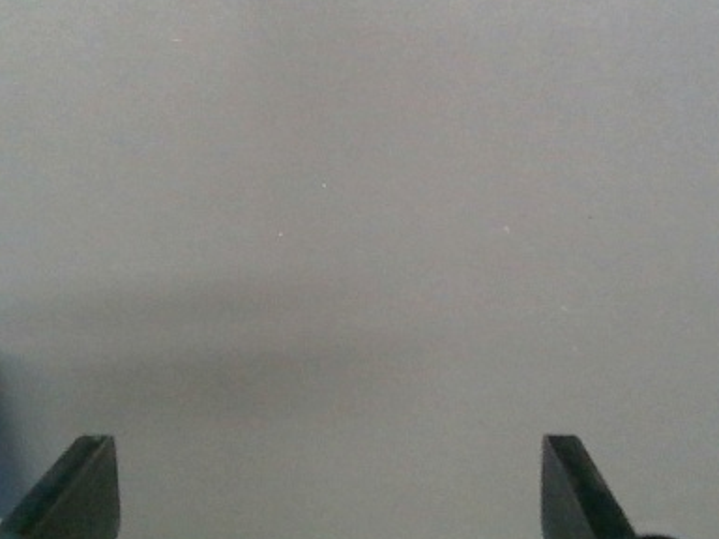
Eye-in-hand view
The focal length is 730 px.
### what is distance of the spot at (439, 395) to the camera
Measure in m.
It's about 0.645 m away.

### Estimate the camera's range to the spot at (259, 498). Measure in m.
0.678 m or so.

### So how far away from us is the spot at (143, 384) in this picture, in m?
About 0.651 m.

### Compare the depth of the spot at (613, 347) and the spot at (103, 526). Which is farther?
I'd go with the spot at (613, 347).

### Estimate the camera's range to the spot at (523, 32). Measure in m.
That's 0.558 m.

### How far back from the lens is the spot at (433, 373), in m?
Roughly 0.639 m.

